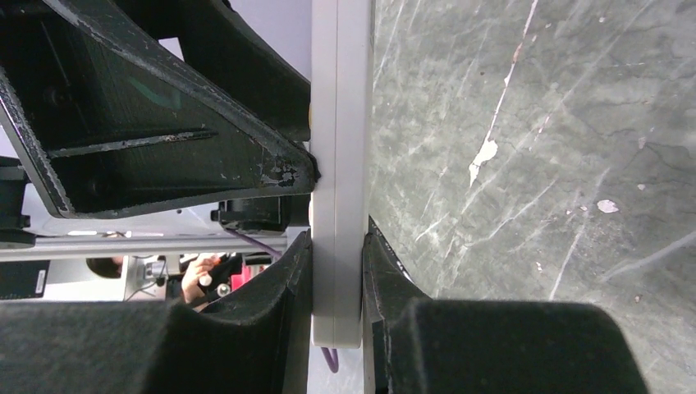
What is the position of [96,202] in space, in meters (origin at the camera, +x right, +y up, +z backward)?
(-0.089, -0.002, -0.122)

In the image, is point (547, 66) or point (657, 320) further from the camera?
point (547, 66)

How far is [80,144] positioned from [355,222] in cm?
9.4

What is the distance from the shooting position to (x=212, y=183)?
124mm

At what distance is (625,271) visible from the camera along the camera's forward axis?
0.143 meters

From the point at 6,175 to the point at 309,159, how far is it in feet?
1.374

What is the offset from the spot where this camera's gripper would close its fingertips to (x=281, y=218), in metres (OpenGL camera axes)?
(-0.082, -0.010, -0.283)

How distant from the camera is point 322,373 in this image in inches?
20.89

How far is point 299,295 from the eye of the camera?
0.092m

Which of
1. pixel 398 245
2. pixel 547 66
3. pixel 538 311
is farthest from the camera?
pixel 398 245

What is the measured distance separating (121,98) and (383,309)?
0.349ft

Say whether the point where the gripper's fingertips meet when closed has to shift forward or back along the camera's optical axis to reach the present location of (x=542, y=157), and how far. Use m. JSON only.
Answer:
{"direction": "forward", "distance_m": 0.033}

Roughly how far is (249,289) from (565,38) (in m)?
0.182

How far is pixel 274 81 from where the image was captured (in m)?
0.164

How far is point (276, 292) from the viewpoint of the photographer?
84mm

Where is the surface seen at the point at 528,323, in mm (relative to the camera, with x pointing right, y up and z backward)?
(16, -12, -32)

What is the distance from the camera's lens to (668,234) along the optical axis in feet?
0.426

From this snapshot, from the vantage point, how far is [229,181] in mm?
123

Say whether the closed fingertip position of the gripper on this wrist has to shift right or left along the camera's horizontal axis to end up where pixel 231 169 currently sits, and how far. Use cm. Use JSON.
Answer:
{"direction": "left", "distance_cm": 3.6}

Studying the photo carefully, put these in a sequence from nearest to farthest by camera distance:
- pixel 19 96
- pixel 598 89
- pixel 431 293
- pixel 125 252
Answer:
pixel 19 96
pixel 598 89
pixel 431 293
pixel 125 252

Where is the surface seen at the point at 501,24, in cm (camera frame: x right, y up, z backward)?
(8.8, 10.2, -21.0)

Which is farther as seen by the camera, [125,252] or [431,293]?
[125,252]

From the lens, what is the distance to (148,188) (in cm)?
12.7

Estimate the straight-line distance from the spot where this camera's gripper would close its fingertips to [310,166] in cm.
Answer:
4.2

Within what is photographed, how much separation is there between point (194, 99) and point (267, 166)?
31mm

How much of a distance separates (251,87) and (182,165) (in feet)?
0.198

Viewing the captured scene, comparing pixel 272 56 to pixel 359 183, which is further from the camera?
pixel 272 56
